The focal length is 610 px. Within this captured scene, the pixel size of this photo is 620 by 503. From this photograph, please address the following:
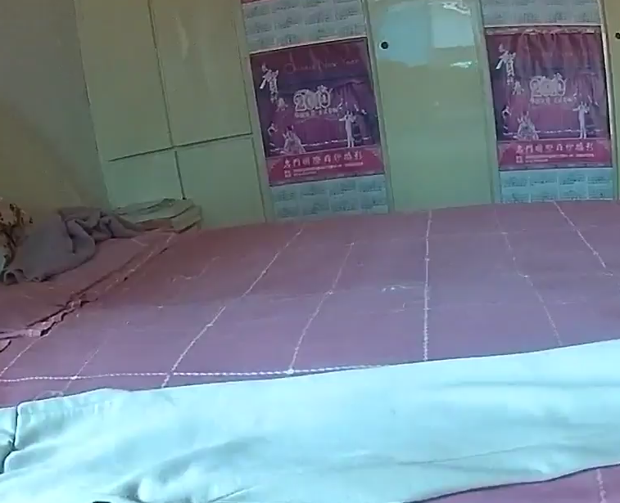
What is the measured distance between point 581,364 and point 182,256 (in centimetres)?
94.9

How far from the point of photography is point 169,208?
6.358 feet

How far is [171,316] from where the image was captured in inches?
36.35

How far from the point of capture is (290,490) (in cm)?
43.2

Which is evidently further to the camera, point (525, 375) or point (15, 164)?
point (15, 164)

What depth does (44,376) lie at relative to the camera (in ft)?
2.51

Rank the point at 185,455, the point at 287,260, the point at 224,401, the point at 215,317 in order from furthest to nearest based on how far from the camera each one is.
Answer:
the point at 287,260 > the point at 215,317 > the point at 224,401 > the point at 185,455

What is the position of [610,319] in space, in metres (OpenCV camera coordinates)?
(0.368, 0.071, 0.683)

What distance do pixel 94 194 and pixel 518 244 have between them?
1.45m

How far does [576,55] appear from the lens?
1.69 metres

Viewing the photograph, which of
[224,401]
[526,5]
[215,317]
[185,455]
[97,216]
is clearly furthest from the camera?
[526,5]

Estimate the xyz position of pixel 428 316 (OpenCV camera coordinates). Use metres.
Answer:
(0.149, 0.079, 0.755)

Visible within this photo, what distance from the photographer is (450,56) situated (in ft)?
5.81

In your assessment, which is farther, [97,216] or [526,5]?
[526,5]

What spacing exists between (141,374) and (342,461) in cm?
35.3

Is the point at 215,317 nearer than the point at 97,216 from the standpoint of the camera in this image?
Yes

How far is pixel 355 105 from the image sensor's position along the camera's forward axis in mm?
1860

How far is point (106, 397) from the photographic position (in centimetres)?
63.7

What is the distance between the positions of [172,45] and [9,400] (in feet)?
4.81

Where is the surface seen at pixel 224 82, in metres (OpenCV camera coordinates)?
(-0.271, -0.551, 1.906)

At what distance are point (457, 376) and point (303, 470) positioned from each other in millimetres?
209

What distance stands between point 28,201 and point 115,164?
51.2 centimetres

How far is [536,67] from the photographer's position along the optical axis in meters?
1.73
